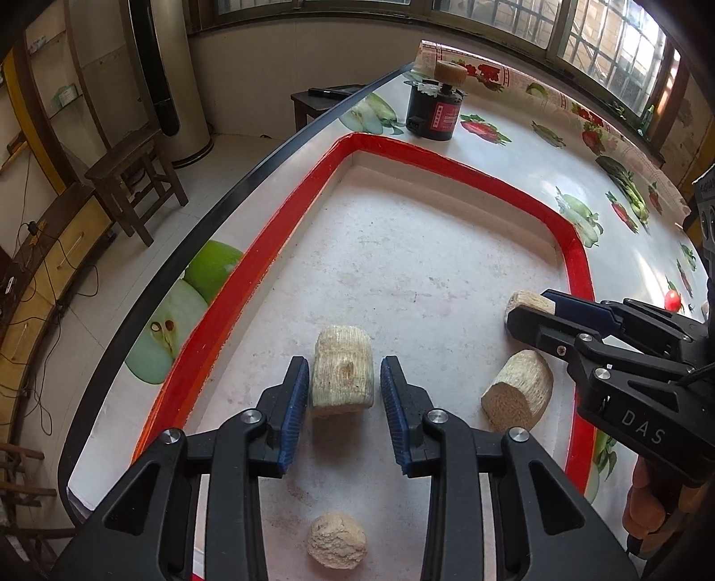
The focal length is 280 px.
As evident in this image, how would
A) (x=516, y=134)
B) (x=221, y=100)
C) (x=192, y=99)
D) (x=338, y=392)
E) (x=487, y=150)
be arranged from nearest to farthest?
1. (x=338, y=392)
2. (x=487, y=150)
3. (x=516, y=134)
4. (x=192, y=99)
5. (x=221, y=100)

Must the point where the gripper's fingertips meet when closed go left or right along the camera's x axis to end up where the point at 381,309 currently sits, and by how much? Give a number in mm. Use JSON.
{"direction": "right", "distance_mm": 21}

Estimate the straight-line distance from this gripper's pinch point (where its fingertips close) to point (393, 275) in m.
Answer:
0.061

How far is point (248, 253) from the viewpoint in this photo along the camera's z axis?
125 mm

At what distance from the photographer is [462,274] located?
0.163 metres

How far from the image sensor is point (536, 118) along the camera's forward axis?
0.361 m

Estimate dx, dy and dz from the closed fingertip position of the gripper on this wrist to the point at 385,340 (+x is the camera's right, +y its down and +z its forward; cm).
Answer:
(2.2, -1.1, 0.9)

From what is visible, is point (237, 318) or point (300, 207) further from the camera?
point (300, 207)

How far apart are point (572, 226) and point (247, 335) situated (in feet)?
0.816

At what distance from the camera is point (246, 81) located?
1.229 m

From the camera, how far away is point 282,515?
0.093 meters

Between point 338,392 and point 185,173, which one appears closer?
point 338,392

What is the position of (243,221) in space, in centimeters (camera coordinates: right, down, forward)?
(-5.9, -4.3, 15.1)

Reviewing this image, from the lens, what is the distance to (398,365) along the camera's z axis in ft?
0.367

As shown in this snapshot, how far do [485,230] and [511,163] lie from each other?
6.05 inches

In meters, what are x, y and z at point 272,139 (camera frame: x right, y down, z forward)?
(-0.474, -1.020, 1.584)

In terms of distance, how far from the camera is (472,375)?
131 mm

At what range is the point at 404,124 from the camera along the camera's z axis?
0.270m

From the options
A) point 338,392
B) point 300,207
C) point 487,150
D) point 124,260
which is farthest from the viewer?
point 124,260

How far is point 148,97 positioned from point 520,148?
1814 millimetres

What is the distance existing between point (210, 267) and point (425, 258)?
12.7 centimetres

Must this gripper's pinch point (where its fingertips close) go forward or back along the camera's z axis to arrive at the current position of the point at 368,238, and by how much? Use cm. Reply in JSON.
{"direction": "forward", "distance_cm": 4.2}

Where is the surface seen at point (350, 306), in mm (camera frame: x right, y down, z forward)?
(3, 7, 148)

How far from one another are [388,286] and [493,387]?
0.080m

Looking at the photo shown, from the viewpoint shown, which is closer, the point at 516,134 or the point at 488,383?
the point at 488,383

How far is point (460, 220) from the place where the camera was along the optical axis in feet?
0.612

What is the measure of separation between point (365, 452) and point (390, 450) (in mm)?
12
